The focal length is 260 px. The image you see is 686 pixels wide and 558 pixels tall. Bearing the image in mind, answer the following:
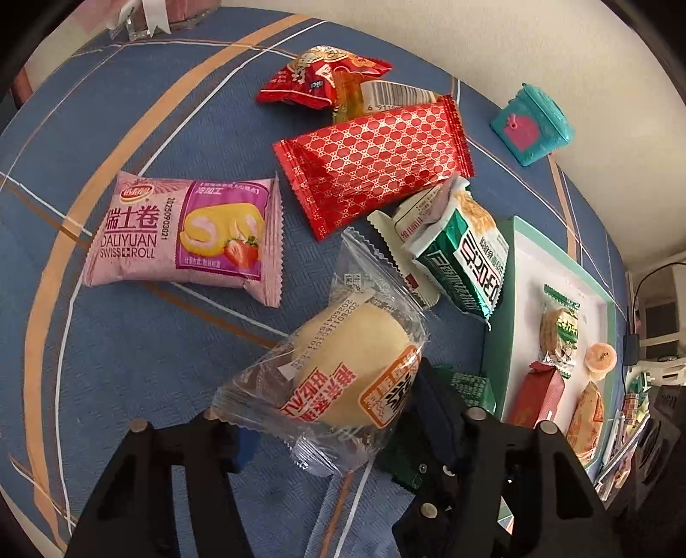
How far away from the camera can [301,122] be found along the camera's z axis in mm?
155

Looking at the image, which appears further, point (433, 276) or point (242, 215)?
point (433, 276)

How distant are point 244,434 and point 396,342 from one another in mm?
61

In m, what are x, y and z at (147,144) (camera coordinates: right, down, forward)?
(-0.133, -0.103, 0.121)

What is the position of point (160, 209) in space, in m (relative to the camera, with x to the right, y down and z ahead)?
(-0.078, -0.037, 0.089)

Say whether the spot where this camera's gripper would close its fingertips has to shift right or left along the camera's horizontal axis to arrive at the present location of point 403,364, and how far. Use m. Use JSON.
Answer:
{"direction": "right", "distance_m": 0.022}

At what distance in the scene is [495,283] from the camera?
0.127 meters

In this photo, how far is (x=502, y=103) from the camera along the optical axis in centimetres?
27.2

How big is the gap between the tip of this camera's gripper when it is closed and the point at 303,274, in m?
0.050

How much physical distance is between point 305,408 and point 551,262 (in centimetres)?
25.4

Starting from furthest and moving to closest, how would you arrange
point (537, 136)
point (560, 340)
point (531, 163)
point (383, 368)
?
point (531, 163) → point (537, 136) → point (560, 340) → point (383, 368)

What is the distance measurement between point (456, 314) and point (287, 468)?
0.454ft

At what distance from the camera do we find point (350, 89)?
5.12 inches

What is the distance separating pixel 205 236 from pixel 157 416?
0.314 feet

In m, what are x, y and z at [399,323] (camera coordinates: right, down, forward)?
(0.022, 0.011, 0.097)

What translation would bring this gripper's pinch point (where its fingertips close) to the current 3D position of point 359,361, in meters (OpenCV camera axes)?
(0.006, -0.012, -0.044)

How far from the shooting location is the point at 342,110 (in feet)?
0.446

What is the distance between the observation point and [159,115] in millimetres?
125

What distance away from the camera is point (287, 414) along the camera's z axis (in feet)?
0.259

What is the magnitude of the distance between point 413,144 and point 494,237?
0.072m

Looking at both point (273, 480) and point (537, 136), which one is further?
point (537, 136)

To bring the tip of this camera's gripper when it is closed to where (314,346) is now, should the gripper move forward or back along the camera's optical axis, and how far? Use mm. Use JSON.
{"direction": "back", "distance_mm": 41}

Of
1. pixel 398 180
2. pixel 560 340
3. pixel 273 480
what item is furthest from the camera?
pixel 560 340

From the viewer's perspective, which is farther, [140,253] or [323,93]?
[323,93]

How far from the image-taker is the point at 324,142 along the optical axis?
121mm

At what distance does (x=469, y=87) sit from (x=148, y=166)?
1.266 ft

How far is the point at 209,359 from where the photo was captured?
0.116 metres
